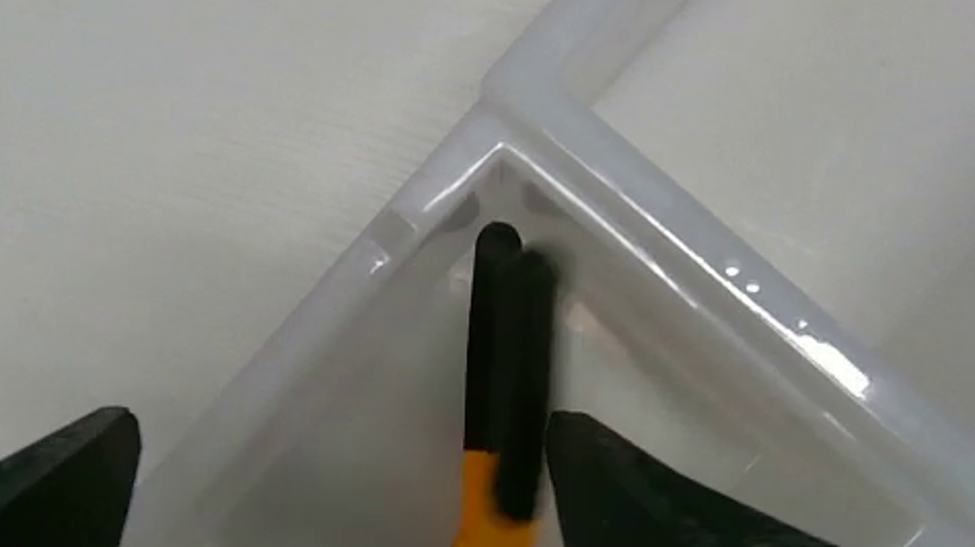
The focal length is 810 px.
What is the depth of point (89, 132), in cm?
24.7
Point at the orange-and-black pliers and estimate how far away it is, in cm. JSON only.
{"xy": [515, 280], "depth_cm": 17.1}
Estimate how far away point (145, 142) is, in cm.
24.4
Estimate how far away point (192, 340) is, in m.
0.243
